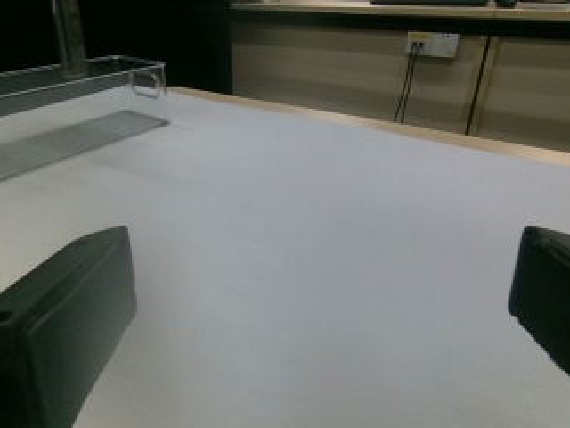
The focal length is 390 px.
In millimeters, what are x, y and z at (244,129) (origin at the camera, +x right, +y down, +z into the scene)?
(-49, -104, 478)

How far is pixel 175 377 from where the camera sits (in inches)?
7.00

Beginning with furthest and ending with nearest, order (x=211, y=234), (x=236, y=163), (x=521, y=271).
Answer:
1. (x=236, y=163)
2. (x=211, y=234)
3. (x=521, y=271)

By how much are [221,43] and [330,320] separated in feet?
4.853

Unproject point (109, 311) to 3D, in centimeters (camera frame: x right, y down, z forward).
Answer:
(-3.6, 2.0, 7.8)

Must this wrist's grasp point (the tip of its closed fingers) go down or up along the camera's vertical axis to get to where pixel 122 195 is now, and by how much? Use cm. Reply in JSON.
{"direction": "up", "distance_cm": 2.5}

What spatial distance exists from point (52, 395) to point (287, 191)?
283 mm

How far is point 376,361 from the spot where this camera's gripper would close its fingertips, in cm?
10.2

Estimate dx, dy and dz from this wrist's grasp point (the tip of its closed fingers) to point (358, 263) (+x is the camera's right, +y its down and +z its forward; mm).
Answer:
(38, 23, 137)

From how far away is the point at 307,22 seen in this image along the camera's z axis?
1.496 meters

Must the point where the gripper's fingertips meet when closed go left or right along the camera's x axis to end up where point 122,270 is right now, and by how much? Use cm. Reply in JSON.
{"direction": "left", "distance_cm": 4.4}

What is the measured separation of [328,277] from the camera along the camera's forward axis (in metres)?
0.238

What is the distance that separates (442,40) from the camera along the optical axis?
1352mm

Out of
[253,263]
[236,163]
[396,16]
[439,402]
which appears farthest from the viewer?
[396,16]

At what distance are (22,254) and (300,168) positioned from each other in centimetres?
23.7

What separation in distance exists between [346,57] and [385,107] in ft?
0.828

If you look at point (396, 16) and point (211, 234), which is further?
point (396, 16)

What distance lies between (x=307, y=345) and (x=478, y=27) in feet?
3.873

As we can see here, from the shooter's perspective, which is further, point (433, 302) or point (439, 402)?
point (433, 302)

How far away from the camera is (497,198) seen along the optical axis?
0.322 metres

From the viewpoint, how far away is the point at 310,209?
12.18 inches

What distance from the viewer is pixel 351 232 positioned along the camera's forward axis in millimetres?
280

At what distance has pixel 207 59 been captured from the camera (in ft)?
4.688

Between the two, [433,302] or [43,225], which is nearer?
[433,302]

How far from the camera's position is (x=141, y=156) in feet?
1.328

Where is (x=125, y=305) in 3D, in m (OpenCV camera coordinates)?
(-0.035, 0.020, 0.086)

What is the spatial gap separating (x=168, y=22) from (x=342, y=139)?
3.438ft
